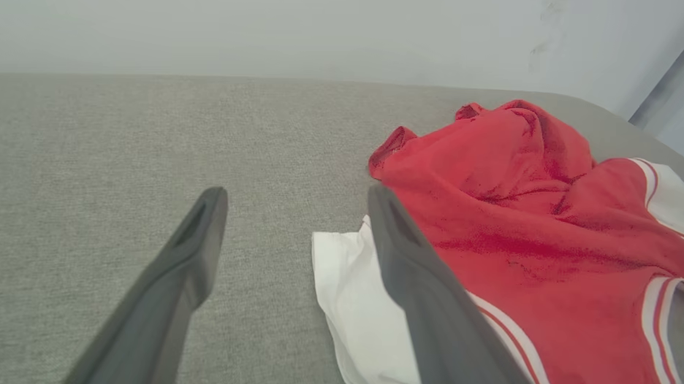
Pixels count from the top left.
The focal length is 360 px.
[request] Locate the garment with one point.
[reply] (538, 233)
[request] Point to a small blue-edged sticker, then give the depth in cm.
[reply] small blue-edged sticker not visible
